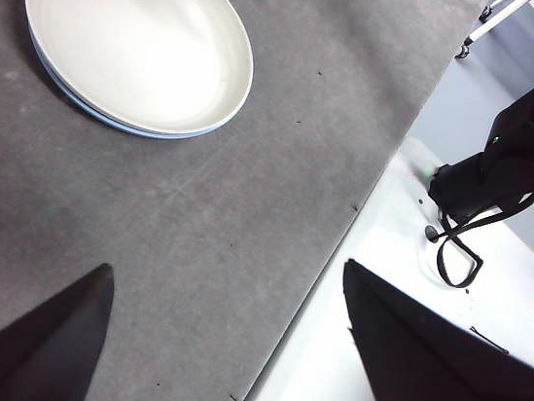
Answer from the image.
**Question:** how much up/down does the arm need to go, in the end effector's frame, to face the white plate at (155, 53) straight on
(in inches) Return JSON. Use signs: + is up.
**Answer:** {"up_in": 1.1}

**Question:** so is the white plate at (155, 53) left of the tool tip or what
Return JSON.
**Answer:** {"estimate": true}

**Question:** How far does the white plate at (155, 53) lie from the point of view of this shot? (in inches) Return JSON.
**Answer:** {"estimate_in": 16.1}

